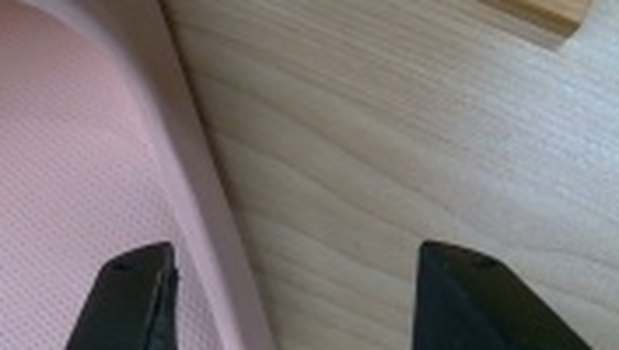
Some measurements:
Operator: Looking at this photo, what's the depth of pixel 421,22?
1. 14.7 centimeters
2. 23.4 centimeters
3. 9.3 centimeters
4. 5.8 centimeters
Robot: 2. 23.4 centimeters
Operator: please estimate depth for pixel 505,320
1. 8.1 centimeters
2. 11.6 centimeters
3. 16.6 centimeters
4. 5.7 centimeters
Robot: 1. 8.1 centimeters
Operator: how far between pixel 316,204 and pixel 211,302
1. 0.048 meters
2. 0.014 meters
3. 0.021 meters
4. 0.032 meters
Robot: 1. 0.048 meters
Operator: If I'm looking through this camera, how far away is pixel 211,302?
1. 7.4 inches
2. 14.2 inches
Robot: 1. 7.4 inches
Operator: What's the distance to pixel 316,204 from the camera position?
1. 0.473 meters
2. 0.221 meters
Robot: 2. 0.221 meters
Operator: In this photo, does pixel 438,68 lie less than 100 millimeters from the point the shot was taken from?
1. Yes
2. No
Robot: 2. No
